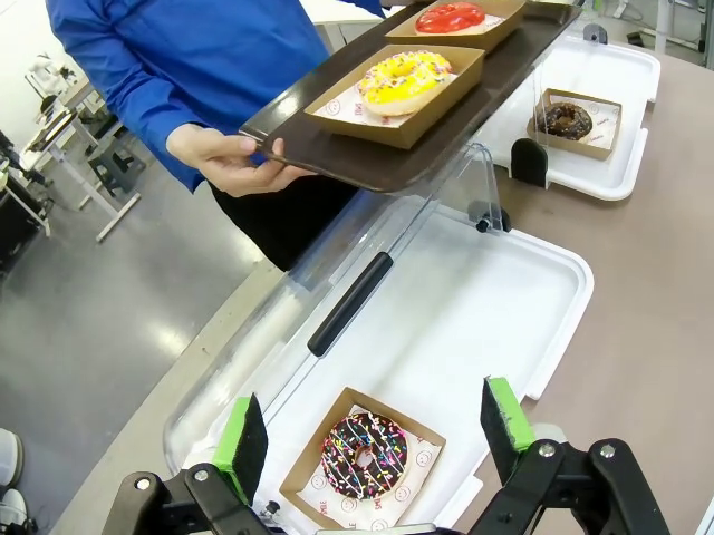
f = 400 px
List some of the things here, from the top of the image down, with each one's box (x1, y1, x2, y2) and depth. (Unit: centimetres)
- red frosted donut: [416, 2, 485, 33]; 40.3 cm
- white plastic tray: [476, 36, 660, 201]; 58.5 cm
- brown cardboard box: [527, 88, 621, 160]; 52.2 cm
- chocolate sprinkle donut: [537, 103, 592, 140]; 54.6 cm
- gray stool: [88, 136, 146, 196]; 283.2 cm
- clear plastic lid: [164, 143, 502, 473]; 30.9 cm
- white plastic tray: [257, 207, 594, 535]; 47.5 cm
- brown cardboard box: [280, 388, 446, 529]; 40.8 cm
- chocolate sprinkle donut: [321, 412, 407, 499]; 37.8 cm

